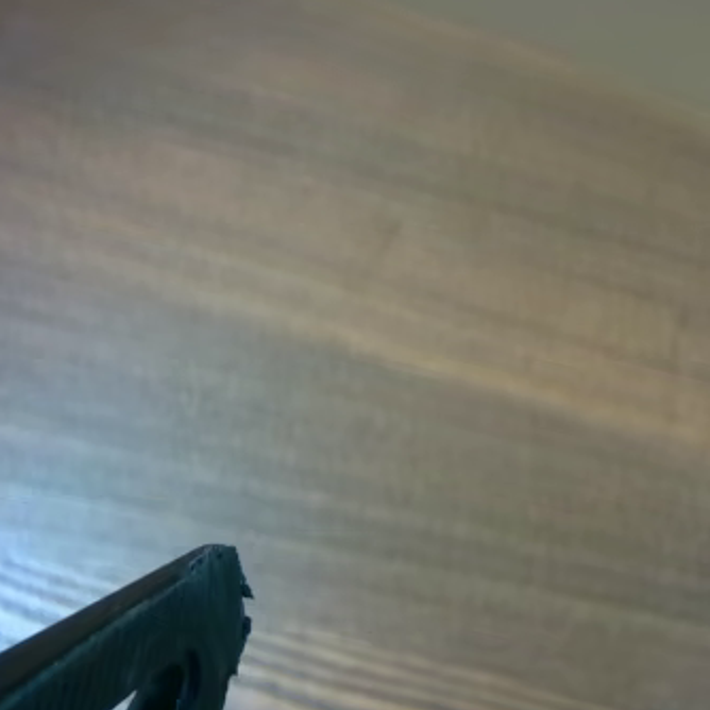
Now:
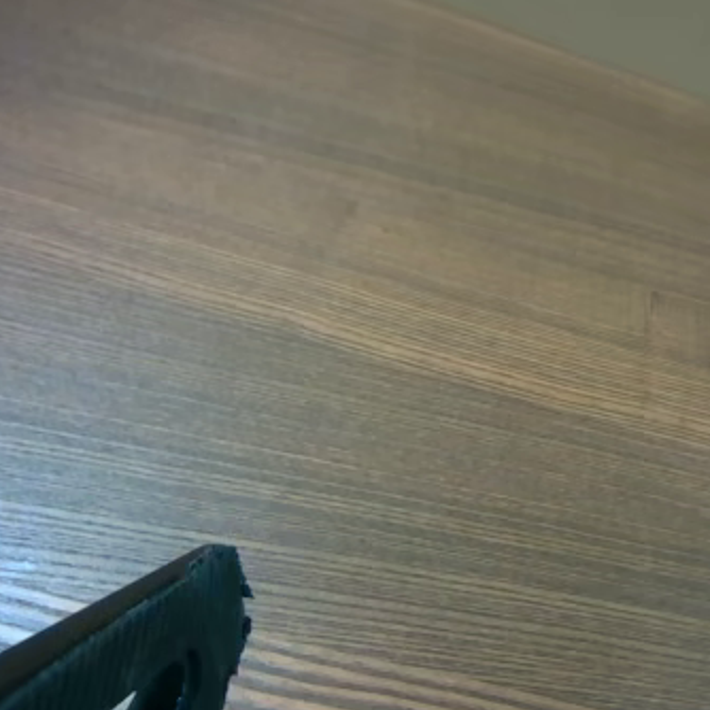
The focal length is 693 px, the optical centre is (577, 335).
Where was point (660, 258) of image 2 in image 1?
[688, 279]
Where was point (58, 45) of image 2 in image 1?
[127, 74]
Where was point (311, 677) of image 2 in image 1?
[358, 672]
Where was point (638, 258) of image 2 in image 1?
[667, 279]
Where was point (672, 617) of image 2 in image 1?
[694, 628]
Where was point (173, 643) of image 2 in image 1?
on the gripper
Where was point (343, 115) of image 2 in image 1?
[387, 139]
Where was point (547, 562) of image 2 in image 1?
[576, 572]
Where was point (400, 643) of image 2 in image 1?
[439, 644]
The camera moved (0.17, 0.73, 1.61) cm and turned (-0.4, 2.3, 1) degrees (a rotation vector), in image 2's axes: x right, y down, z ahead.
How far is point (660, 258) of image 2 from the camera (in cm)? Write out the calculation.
Same point in image 1: (688, 279)
Lens distortion: small
Without the rotation = (688, 279) rotated by (0.4, -2.3, -1) degrees = (659, 273)
Disparity in y = 273 - 258 = 15 px
Pixels from centre = 273 - 335 = -62 px
Depth = (focal length · move down - pixels from centre · move ahead) / disparity = (693 · 0.73 - (-62) · 1.61) / 15 = (505.89 - (-99.82)) / 15 = 605.71 / 15 = 40.4 cm
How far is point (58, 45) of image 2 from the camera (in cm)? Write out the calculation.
Same point in image 1: (127, 74)
Lens distortion: too large to triangulate
Depth by eye ≈ 37.9 cm
